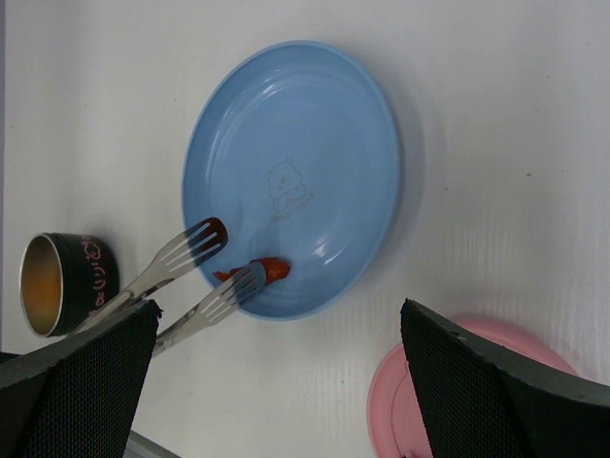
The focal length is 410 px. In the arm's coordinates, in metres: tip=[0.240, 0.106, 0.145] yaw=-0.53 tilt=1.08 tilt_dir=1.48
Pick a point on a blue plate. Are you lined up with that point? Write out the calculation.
Blue plate: at (298, 155)
Where the gripper would land if lowered straight down: (411, 292)
Gap right in the picture: about -0.082 m
Gap up in the picture: about 0.100 m
Picture right, in the arm's axes = (cos(yaw), sin(yaw)) = (cos(-0.53), sin(-0.53)) = (0.863, -0.506)
Picture up, in the arm's axes = (-sin(yaw), cos(yaw)) = (0.506, 0.863)
Move = gap right * picture right + gap up * picture up = -0.082 * (0.863, -0.506) + 0.100 * (0.506, 0.863) = (-0.020, 0.128) m
Target = tip + move = (0.240, 0.106) + (-0.020, 0.128) = (0.220, 0.234) m
Length of the move = sqrt((-0.020)^2 + 0.128^2) = 0.130 m
Lined up (within 0.02 m)? 0.130 >= 0.02, so no
